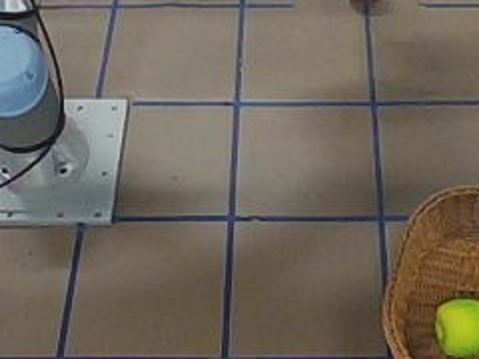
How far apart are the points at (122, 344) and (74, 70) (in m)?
0.559
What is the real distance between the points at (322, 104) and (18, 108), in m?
0.512
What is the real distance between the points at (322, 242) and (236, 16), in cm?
52.7
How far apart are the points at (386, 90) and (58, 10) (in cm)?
65.1
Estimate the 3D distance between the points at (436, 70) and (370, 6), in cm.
19.8
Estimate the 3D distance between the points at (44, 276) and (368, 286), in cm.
49.9
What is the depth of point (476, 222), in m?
1.152
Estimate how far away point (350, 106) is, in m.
1.291
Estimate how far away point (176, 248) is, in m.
1.156
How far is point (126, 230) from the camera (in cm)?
117.6
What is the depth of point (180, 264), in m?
1.141
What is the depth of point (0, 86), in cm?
101.9
